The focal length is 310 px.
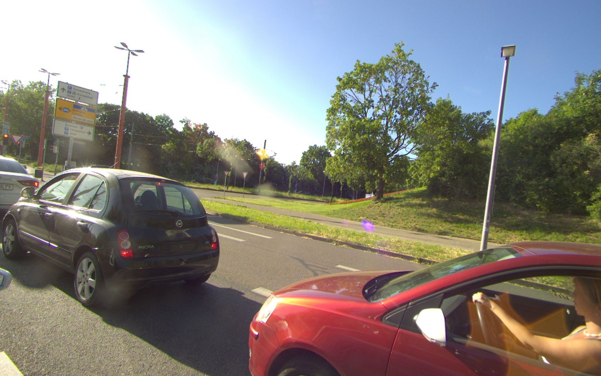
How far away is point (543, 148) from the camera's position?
62.2 ft

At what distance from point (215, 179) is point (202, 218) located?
242 feet

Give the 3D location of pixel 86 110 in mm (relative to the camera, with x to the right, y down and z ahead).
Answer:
(-14302, -5516, 20505)

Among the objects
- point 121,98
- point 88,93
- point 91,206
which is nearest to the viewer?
point 91,206

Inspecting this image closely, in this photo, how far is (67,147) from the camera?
61.3 metres

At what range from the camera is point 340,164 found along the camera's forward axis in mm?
23469

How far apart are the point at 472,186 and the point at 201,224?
19.8 metres

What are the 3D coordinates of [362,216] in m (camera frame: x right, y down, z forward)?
(4.13, 1.32, 20.93)

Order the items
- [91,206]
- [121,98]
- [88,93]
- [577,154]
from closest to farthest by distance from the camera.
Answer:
1. [91,206]
2. [577,154]
3. [88,93]
4. [121,98]

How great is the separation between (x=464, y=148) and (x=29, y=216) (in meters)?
22.4

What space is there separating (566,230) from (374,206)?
1118cm

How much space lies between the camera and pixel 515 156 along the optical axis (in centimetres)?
1888

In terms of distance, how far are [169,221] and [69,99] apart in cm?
2171

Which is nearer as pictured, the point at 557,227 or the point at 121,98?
the point at 557,227

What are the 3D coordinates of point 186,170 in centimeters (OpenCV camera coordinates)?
(-2735, -583, 7333)

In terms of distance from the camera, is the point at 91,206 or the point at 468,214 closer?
the point at 91,206

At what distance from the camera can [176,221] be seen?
3859 millimetres

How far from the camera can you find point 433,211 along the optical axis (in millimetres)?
19347

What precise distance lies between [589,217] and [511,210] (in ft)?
10.8

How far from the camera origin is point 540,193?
16.9 m

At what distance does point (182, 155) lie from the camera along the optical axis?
243 feet

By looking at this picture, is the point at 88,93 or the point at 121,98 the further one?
the point at 121,98

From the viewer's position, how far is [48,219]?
4034 mm
